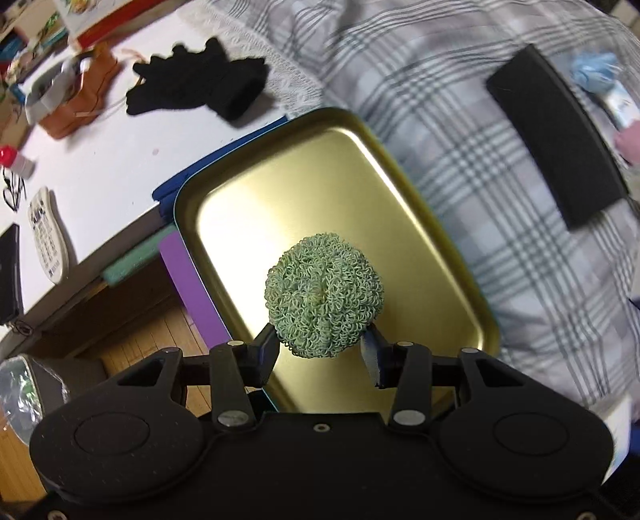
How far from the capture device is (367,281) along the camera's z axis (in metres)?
0.13

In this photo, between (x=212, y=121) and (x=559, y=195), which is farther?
(x=212, y=121)

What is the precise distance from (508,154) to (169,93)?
39.7cm

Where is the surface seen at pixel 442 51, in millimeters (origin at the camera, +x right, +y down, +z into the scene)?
(121, -214, 229)

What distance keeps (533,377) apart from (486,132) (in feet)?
0.75

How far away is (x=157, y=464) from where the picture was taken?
0.04 meters

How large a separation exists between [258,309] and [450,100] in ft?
0.84

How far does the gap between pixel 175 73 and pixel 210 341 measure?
1.122ft

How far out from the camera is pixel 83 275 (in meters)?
0.30

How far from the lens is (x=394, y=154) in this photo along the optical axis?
0.26 meters

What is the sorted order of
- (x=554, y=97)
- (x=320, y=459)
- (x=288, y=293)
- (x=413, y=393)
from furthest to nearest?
(x=554, y=97), (x=288, y=293), (x=413, y=393), (x=320, y=459)

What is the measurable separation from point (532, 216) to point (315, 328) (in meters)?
0.21

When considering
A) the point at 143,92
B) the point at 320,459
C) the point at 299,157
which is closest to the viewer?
the point at 320,459

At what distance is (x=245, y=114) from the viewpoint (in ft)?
1.02

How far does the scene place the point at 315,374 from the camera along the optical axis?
0.25 meters

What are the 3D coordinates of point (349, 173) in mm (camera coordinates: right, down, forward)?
(26, -86, 278)

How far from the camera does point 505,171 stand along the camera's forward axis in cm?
21.2

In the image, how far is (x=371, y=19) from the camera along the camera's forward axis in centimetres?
24.3

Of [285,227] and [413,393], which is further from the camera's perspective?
[285,227]

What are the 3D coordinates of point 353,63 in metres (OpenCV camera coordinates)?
(0.031, -0.203, 0.254)

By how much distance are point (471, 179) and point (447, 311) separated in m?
0.12

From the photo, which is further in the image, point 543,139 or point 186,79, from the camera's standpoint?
point 186,79

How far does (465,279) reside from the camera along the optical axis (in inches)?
9.86
